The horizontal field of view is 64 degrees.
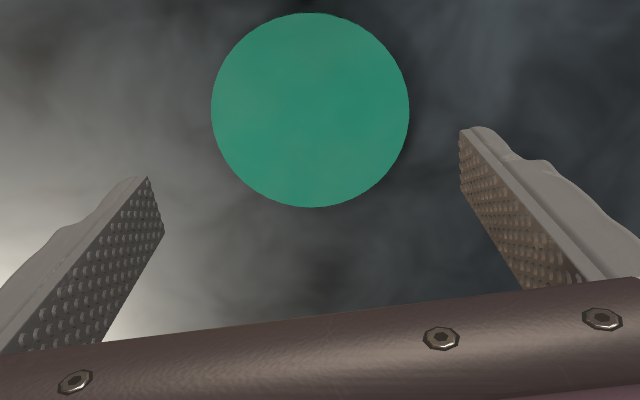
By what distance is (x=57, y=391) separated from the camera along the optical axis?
7.0 cm

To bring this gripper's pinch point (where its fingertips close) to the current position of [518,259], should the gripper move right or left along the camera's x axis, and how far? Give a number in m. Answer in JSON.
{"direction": "right", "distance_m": 0.056}

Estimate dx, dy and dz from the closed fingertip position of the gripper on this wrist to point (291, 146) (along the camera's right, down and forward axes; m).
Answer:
(-0.010, -0.022, 0.079)

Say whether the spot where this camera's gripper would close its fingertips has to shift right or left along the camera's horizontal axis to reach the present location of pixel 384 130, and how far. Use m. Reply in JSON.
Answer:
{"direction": "right", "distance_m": 0.038}

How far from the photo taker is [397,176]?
0.28 meters

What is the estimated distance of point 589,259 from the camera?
0.10 metres

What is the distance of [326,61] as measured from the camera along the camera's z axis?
0.809ft

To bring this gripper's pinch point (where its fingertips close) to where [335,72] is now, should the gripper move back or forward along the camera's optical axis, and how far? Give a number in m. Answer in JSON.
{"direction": "forward", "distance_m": 0.063}

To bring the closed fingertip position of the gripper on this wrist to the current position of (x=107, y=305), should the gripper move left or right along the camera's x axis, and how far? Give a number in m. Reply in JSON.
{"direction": "left", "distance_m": 0.054}

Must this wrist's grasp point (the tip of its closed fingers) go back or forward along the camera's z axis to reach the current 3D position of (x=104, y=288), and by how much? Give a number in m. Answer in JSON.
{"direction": "back", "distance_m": 0.043}

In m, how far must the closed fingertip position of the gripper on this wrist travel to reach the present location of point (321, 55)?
0.09

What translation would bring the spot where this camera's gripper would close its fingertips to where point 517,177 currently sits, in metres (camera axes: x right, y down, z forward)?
(0.057, 0.000, -0.052)

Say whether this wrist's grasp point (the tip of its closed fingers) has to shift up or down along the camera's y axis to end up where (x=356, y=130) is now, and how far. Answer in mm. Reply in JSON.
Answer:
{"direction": "up", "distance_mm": 29}

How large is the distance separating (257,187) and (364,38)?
9.4 cm

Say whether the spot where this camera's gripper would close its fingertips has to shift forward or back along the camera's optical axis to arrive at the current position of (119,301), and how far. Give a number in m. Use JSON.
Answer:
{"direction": "back", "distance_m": 0.037}

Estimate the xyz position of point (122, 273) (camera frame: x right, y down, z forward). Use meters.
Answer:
(-0.059, 0.022, 0.154)

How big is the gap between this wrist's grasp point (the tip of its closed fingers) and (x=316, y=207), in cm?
10.1

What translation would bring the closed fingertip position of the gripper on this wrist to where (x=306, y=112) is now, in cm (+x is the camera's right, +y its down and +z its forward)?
(-0.2, -3.8, 7.2)

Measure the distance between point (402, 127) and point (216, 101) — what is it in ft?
0.31

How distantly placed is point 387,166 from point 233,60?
9.5 cm
